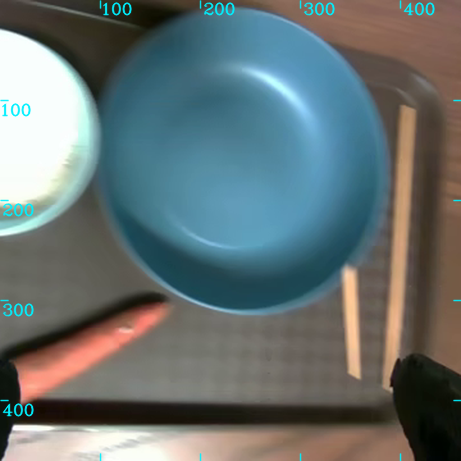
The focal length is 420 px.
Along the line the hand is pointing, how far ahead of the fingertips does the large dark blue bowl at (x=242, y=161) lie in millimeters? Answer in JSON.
{"estimate_mm": 239}
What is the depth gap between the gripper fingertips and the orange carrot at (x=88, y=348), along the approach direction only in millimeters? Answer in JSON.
{"estimate_mm": 135}
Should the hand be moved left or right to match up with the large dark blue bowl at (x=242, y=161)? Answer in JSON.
{"estimate": "right"}
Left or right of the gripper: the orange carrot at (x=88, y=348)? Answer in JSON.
{"estimate": "left"}
